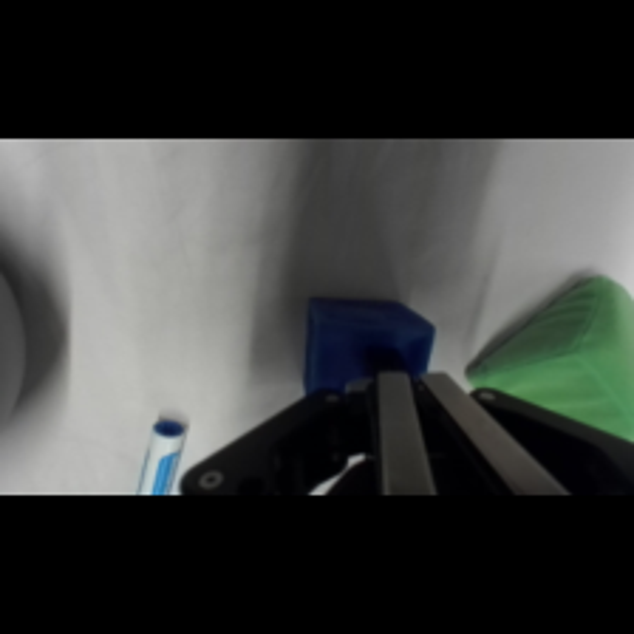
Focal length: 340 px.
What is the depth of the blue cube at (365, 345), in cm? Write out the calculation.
Physical span ≈ 5.7 cm
Edges: (307, 345), (431, 345)
Apparent span = 431 - 307 = 124 px
Distance = focal length × physical span / apparent span = 340 × 5.7 / 124 = 15.6 cm
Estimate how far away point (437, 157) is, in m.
0.189
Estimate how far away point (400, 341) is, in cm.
15.4
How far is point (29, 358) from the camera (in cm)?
19.9
